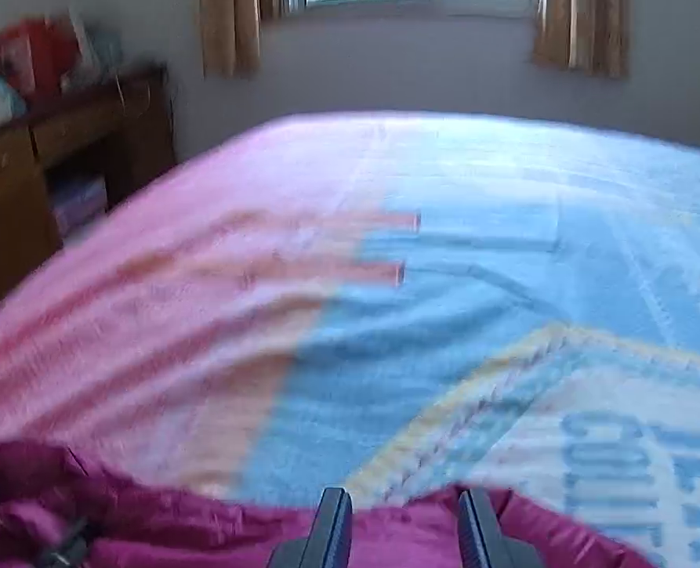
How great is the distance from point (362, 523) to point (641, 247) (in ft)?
1.25

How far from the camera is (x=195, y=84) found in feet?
5.61

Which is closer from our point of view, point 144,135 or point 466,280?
point 466,280

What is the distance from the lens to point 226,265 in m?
0.41

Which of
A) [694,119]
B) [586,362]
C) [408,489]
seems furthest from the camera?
[694,119]

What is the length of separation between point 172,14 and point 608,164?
1671 mm

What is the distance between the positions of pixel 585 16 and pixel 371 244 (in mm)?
1437

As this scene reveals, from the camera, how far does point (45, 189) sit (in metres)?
1.34

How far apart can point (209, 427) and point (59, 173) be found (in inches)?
67.25

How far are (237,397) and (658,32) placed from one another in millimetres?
1801

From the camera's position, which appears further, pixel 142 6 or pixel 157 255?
pixel 142 6

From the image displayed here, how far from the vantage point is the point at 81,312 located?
1.221 feet

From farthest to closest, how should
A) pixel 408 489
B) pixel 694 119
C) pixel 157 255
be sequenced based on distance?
1. pixel 694 119
2. pixel 157 255
3. pixel 408 489

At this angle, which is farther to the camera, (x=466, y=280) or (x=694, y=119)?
(x=694, y=119)

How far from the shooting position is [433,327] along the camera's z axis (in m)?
0.31

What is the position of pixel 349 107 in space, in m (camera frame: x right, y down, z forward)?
(-0.014, -0.649, 1.688)

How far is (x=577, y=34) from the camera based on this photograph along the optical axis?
131.7 centimetres

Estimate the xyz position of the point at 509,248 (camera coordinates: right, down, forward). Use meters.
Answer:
(0.137, -0.033, 0.402)

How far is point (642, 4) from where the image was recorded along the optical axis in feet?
4.11

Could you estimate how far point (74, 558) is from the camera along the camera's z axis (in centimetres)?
15.6

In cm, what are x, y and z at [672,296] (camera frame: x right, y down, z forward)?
(25.4, 0.0, 32.4)

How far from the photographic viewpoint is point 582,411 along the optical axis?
0.23 metres

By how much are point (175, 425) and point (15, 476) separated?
0.324 feet
